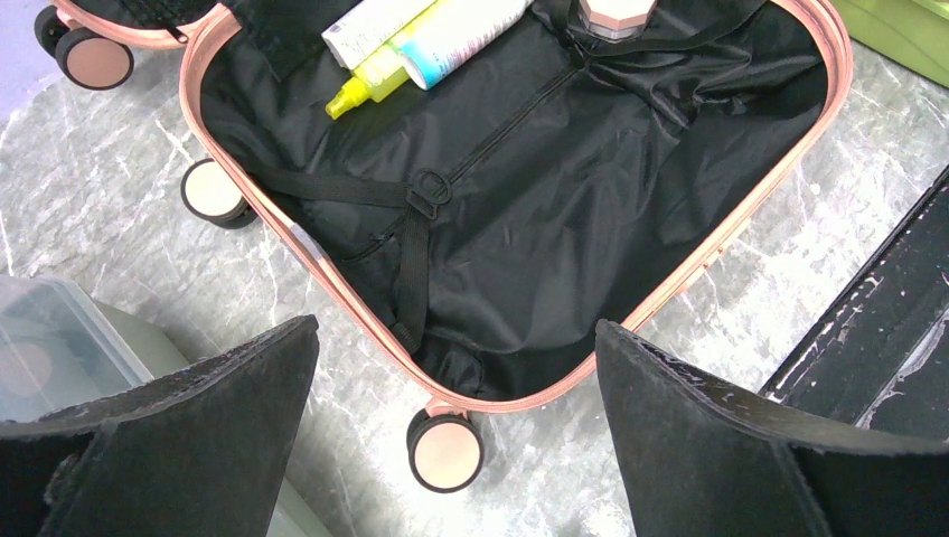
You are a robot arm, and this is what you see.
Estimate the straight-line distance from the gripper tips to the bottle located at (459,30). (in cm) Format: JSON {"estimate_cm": 37.7}
